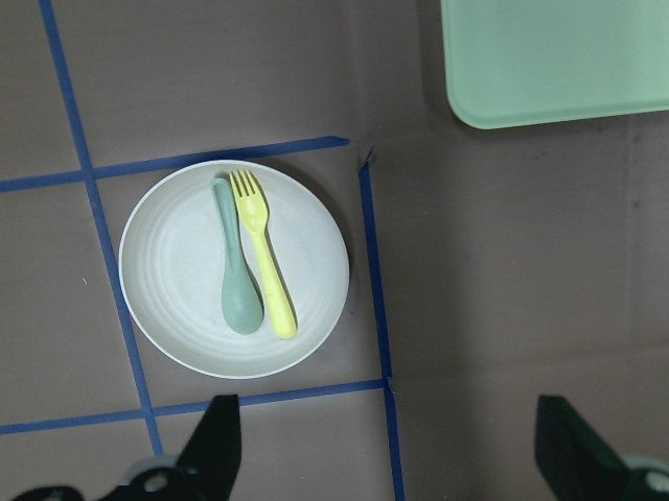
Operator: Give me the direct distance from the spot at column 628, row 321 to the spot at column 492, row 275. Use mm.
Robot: 149 mm
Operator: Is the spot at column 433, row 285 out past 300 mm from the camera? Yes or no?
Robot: yes
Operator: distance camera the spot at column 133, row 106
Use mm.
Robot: 422 mm
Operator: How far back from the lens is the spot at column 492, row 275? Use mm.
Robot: 469 mm
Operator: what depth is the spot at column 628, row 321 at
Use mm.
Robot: 485 mm
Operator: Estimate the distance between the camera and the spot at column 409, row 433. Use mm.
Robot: 513 mm
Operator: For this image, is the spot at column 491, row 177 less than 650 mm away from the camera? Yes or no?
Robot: yes
